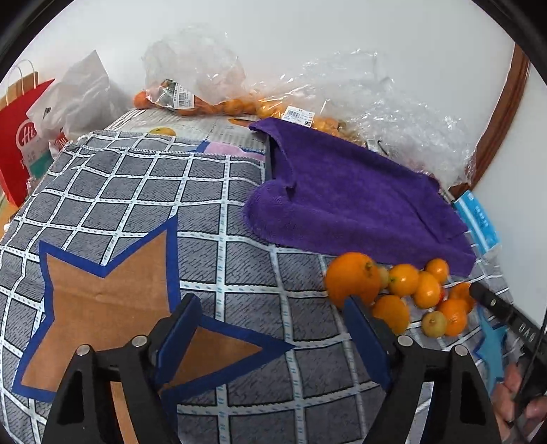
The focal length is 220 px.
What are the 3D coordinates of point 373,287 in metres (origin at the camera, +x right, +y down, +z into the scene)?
(0.069, 0.044, 0.132)

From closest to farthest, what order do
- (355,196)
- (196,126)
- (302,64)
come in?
(355,196)
(196,126)
(302,64)

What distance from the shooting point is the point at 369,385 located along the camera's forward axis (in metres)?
0.102

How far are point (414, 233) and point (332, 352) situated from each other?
0.215 m

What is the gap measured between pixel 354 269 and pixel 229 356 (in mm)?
95

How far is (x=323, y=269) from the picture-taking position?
16.8 cm

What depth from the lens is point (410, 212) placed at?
0.289 m

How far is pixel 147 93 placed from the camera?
0.916 feet

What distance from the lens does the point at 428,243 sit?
7.37 inches

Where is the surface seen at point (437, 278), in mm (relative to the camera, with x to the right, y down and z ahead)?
(182, 59, 183)

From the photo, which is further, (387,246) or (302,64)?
(302,64)

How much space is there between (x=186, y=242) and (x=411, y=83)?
0.598 m

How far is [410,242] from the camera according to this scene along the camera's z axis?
0.588ft

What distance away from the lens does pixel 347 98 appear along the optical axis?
1.228ft

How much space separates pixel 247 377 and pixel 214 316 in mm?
42

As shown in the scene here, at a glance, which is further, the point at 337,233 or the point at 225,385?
the point at 337,233

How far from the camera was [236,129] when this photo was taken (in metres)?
0.314

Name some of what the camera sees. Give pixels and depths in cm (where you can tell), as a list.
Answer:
- red paper bag [18, 142]
- purple towel [346, 195]: 25.8 cm
